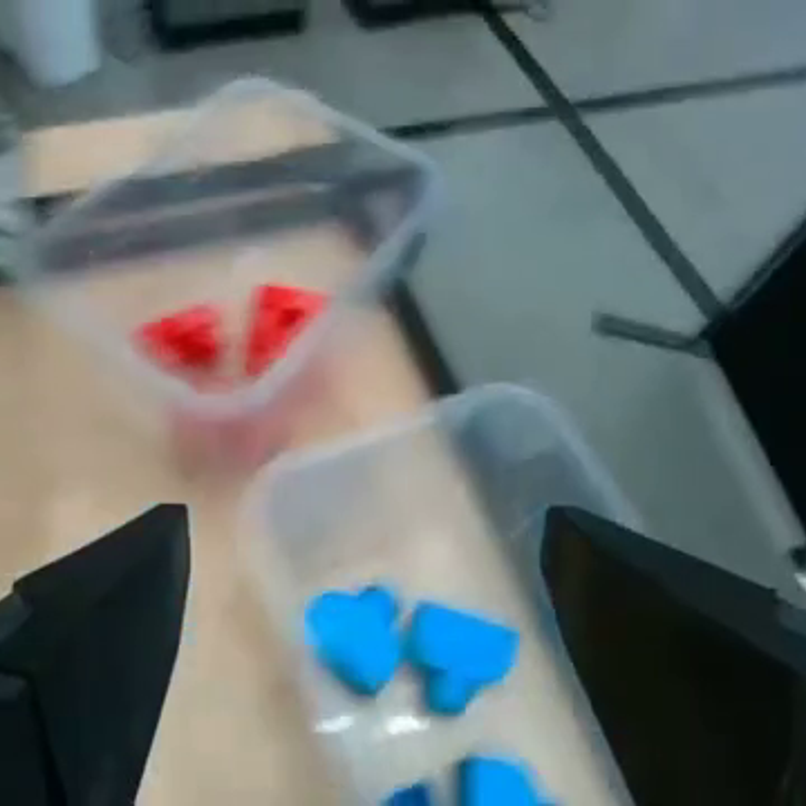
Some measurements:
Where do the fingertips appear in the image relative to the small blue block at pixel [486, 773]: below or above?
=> above
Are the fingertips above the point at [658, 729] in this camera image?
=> yes
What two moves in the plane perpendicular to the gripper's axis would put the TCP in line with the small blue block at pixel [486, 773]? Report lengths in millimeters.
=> 87 right / 276 down
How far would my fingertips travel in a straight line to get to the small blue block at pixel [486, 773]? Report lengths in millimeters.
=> 355
